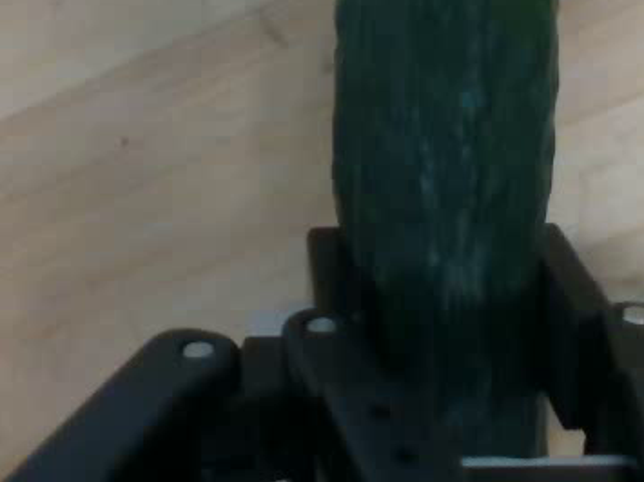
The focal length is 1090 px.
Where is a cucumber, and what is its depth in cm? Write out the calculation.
Position in the image: (447, 6)
Opposite edges: (336, 91), (555, 96)
Size in pixels = √((555 − 336)² + (96 − 91)²) = 219 px
Actual size ≈ 3.3 cm
Distance from the camera = focal length × actual size ÷ size in pixels = 1090 × 3.3 ÷ 219 = 16.4 cm
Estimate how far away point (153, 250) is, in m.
0.22
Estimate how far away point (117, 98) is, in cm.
21.9
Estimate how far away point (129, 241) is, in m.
0.22
